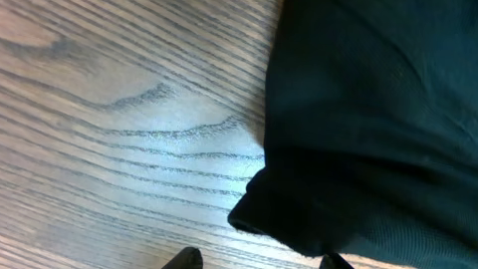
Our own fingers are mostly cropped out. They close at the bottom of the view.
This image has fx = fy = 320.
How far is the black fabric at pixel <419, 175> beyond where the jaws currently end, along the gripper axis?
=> 50 mm
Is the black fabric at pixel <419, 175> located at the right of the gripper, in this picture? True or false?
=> true
